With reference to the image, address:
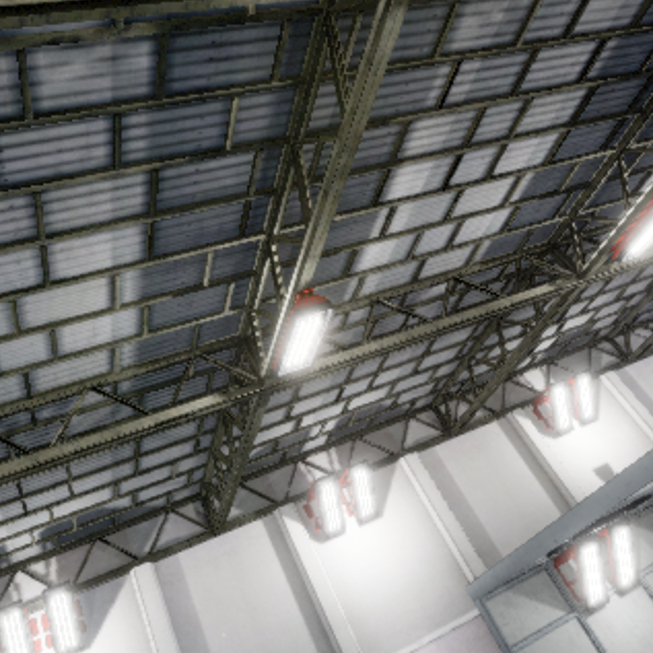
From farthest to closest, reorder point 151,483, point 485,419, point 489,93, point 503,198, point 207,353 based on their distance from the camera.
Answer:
1. point 485,419
2. point 151,483
3. point 503,198
4. point 207,353
5. point 489,93

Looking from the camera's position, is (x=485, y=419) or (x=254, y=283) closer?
(x=254, y=283)

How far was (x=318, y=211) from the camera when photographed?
27.2 feet

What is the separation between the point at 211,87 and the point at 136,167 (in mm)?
1320

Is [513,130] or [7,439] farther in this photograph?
[513,130]

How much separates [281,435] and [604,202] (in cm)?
945

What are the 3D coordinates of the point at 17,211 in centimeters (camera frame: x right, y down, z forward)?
(-361, -134, 716)

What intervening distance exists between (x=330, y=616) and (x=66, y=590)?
6199mm

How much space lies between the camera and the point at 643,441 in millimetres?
22854

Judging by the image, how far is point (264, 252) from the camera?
10070 millimetres

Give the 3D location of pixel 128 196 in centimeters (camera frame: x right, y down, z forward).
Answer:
(-249, -164, 786)

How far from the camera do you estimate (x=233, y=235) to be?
963cm

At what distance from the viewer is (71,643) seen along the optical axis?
15503 mm

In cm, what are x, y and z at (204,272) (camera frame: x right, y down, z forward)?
(-189, -87, 997)

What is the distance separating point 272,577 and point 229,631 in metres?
1.57

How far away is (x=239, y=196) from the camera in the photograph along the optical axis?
29.0ft

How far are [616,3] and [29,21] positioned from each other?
8.61 meters

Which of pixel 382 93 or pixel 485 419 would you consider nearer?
pixel 382 93

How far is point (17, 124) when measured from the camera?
20.0 ft

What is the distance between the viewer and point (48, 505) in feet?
47.0

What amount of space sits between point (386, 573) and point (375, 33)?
15.2 metres

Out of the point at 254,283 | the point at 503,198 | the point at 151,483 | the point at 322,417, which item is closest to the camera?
the point at 254,283

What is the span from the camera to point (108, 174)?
728 cm
